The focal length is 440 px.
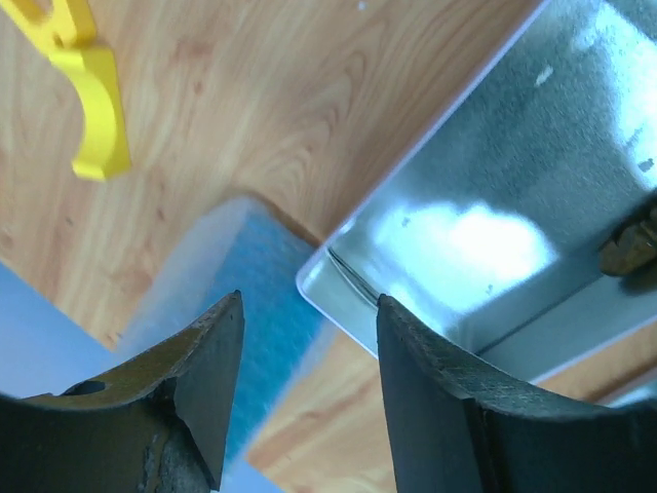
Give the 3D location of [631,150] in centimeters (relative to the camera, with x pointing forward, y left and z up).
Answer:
(19.4, -13.1, 4.1)

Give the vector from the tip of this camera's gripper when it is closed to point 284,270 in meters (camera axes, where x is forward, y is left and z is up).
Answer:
(0.095, 0.018, 0.006)

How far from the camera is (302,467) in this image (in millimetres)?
384

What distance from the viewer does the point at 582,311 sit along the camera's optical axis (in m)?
0.219

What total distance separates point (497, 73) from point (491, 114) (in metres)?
0.018

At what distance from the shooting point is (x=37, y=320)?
15.96 inches

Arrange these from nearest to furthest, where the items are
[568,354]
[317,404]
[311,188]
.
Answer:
[568,354], [311,188], [317,404]

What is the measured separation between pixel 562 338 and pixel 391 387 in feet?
0.451

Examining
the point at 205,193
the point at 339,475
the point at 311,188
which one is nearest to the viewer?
the point at 311,188

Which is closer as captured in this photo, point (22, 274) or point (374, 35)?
point (374, 35)

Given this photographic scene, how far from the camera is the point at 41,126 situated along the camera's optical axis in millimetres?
305

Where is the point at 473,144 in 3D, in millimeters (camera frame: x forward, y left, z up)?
(214, -69, 49)

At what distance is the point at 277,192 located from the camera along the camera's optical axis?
0.266 meters

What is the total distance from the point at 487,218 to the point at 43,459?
0.717ft

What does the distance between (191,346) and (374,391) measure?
0.241 m

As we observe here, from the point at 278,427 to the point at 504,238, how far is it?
24.7cm

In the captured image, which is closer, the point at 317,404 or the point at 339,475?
the point at 317,404

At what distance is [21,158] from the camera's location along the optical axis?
326 mm

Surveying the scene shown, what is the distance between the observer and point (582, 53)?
184 mm

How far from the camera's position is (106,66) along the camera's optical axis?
0.844ft

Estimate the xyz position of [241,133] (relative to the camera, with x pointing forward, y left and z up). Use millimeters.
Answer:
(256, 50, 66)

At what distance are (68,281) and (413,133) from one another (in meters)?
0.322

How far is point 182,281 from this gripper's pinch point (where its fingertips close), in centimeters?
10.9

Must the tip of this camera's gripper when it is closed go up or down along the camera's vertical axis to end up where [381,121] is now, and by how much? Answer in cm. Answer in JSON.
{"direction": "up", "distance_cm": 8.2}

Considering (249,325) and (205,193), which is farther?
(205,193)

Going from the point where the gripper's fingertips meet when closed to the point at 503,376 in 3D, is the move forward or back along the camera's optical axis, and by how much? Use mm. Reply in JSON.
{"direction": "back", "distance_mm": 65}

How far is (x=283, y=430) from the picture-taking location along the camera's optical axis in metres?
0.368
